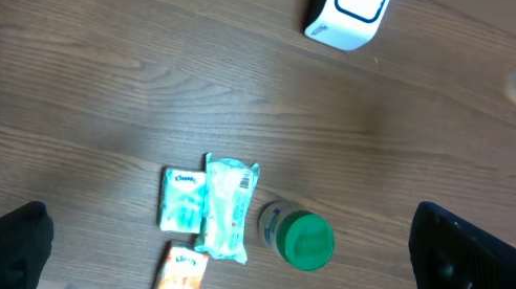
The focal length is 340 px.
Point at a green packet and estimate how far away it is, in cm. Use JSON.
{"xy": [232, 178], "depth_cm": 44.4}
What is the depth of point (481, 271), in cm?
6.3
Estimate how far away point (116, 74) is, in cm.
44.0
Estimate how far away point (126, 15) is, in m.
0.450
